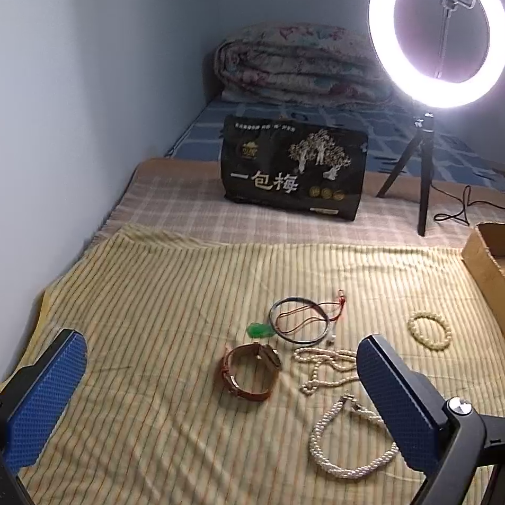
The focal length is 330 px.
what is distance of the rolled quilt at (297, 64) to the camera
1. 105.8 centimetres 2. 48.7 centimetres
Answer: 1
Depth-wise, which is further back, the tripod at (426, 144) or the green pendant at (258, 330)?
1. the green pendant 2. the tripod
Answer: 2
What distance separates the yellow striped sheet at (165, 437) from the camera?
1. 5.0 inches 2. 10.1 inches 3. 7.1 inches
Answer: 2
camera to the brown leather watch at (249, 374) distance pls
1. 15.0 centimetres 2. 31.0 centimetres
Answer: 2
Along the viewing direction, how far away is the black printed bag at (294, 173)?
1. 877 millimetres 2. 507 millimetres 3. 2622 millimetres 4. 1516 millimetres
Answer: 2
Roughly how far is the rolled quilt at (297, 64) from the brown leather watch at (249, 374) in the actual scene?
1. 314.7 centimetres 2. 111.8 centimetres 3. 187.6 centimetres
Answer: 2
